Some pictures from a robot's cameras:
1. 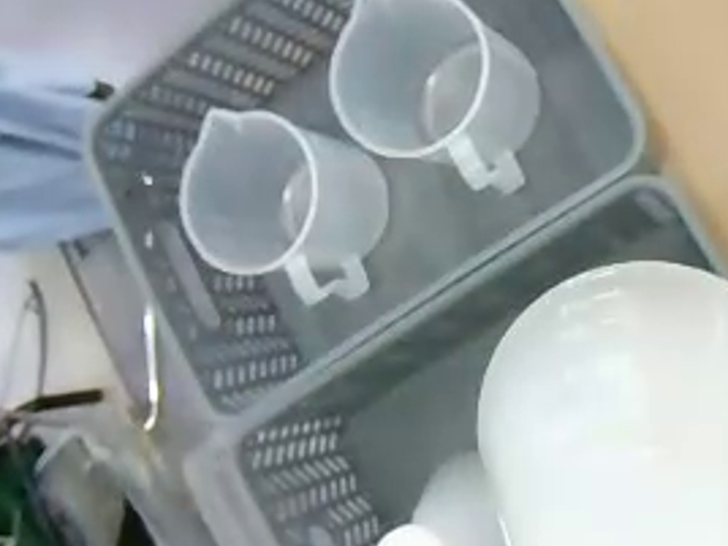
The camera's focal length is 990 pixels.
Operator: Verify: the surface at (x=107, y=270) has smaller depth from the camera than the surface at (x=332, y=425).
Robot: No
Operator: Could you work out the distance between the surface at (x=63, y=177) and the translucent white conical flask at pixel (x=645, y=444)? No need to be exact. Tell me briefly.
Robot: roughly 1604 millimeters
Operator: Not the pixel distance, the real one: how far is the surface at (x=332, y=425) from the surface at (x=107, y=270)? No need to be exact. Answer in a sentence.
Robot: I'd say 1397 millimeters.
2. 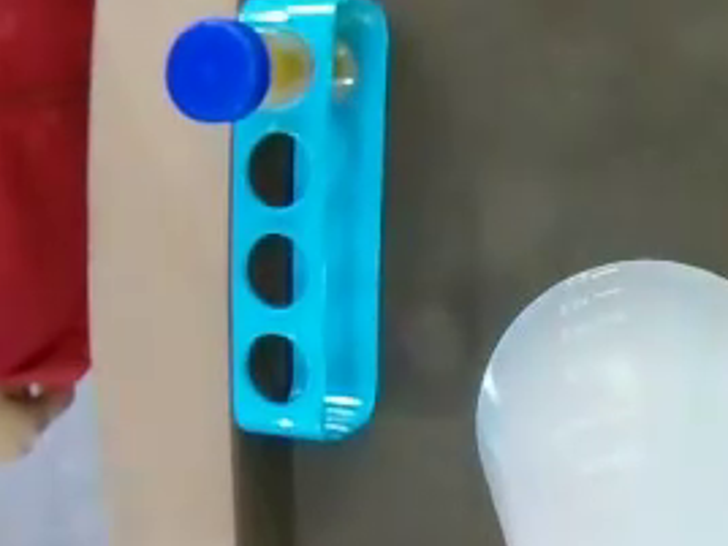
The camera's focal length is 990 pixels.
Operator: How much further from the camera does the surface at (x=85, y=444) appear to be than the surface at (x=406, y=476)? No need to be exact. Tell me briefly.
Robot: 1201 millimeters, approximately.
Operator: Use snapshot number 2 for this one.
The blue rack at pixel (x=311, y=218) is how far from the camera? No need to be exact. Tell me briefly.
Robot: 370 millimeters.
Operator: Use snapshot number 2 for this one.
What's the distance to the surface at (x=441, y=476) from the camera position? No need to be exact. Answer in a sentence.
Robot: It's about 425 millimeters away.
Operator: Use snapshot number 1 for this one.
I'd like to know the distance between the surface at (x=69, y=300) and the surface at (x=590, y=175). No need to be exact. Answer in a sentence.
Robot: I get 1607 millimeters.
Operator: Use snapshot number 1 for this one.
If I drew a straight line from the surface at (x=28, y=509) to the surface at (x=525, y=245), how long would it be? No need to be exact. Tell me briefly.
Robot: Around 1562 millimeters, point to point.
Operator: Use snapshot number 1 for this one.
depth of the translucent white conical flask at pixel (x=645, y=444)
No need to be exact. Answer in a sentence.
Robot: It's 172 millimeters away.
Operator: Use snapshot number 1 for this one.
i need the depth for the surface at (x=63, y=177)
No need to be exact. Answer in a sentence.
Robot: The depth is 1658 millimeters.
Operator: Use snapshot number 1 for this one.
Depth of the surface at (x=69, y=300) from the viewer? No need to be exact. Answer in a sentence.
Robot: The camera is 2018 millimeters from the surface at (x=69, y=300).
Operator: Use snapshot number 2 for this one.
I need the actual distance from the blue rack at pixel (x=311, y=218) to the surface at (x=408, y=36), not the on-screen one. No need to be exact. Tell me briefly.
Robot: Somewhere around 94 millimeters.
